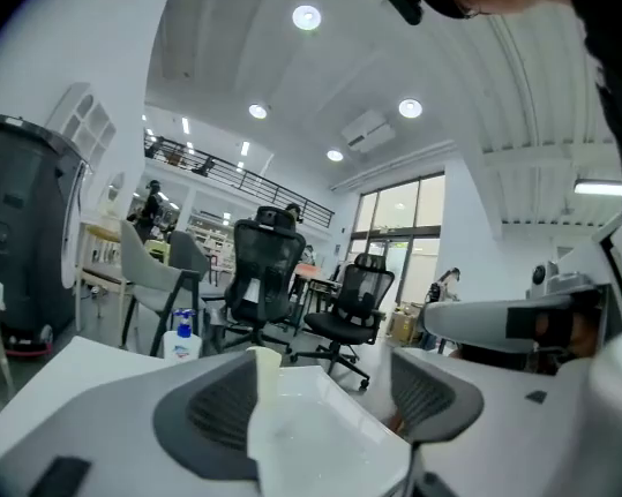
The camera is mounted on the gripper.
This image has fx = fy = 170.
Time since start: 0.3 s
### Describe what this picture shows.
A wide-angle view from a gripper shows a white tray-like object between its two dark jaws, with office chairs, a pump bottle and a bright, high-ceilinged room with a railed upper level beyond.

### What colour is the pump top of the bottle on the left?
Blue

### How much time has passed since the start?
0.3 s

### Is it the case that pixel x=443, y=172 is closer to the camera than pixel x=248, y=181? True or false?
True.

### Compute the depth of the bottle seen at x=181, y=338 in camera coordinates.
Roughly 0.28 metres.

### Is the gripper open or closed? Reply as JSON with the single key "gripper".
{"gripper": "open"}

